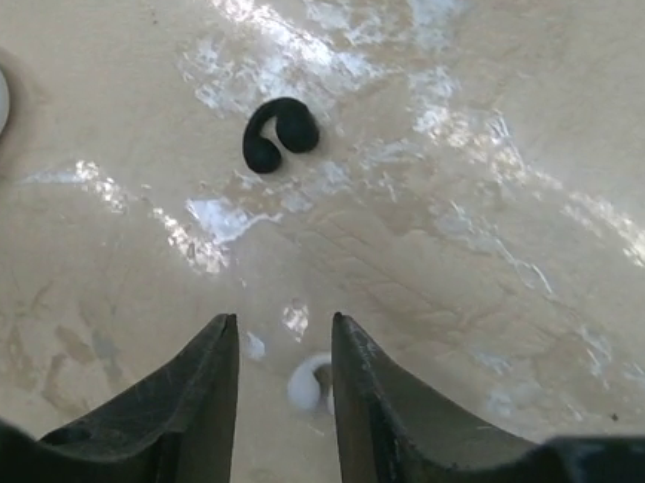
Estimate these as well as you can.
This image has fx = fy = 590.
Depth estimate for the spot at (425, 238), please.
Options: 19.7 centimetres | 33.7 centimetres | 57.4 centimetres | 11.6 centimetres

19.7 centimetres

Find the real distance, not the image one, between the spot at (66, 297) and the spot at (141, 286).
Options: 2.0 centimetres | 3.3 centimetres | 5.3 centimetres

3.3 centimetres

how far is the spot at (318, 92) from the spot at (425, 238) in real life
Options: 4.1 centimetres | 6.1 centimetres

6.1 centimetres

depth from camera for the spot at (318, 92)
Options: 112.0 centimetres | 20.0 centimetres | 35.5 centimetres | 63.1 centimetres

20.0 centimetres

Find the distance between the spot at (133, 297) and the spot at (642, 207).
Options: 27.1 centimetres | 17.6 centimetres | 41.9 centimetres | 11.4 centimetres

17.6 centimetres

Tell me the distance from the viewpoint to the spot at (141, 286).
Options: 11.5 centimetres | 21.4 centimetres

21.4 centimetres

For this image, determine the depth of the spot at (297, 406).
Options: 42.9 centimetres | 20.7 centimetres | 88.7 centimetres

20.7 centimetres

